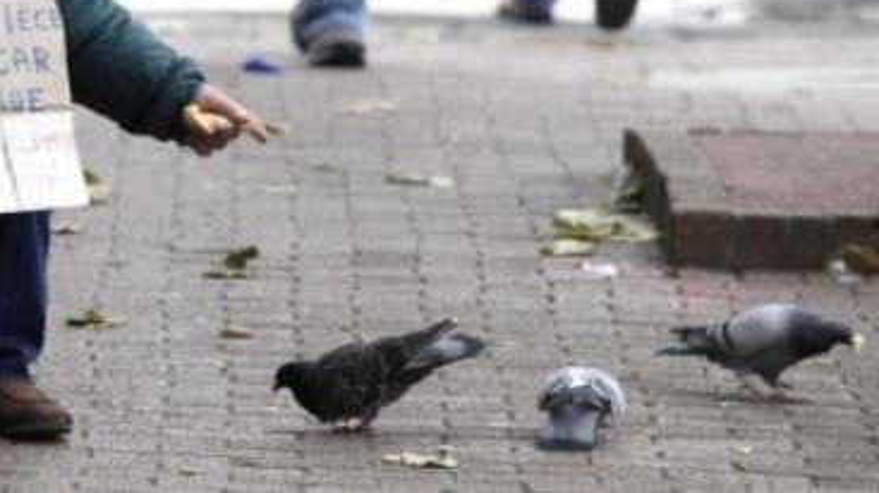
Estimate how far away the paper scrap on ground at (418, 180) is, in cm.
1560.8
